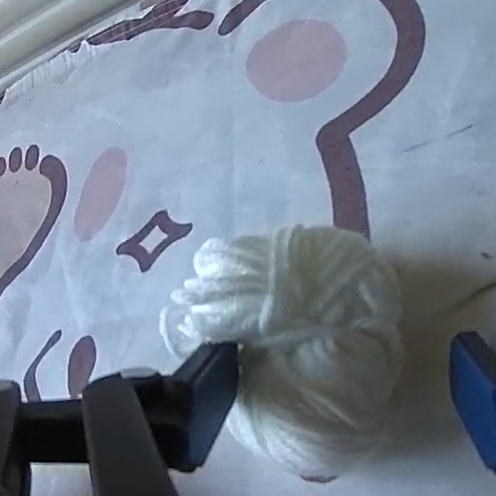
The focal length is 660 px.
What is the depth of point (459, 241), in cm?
19.3
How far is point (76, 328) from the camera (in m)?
0.242
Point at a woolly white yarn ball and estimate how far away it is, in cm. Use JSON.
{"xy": [308, 331], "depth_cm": 12.9}
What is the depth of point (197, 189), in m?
0.255
